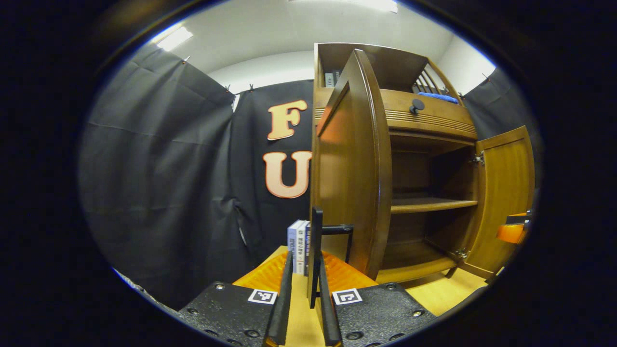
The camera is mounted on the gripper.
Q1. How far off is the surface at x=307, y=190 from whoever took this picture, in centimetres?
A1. 93.5 cm

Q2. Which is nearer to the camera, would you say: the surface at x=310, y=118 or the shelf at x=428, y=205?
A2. the shelf at x=428, y=205

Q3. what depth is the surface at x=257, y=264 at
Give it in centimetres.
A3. 96.7 cm

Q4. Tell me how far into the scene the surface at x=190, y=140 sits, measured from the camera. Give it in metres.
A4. 0.654 m

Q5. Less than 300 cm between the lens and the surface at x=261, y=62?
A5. yes

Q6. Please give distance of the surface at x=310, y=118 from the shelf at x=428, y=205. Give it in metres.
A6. 0.845 m

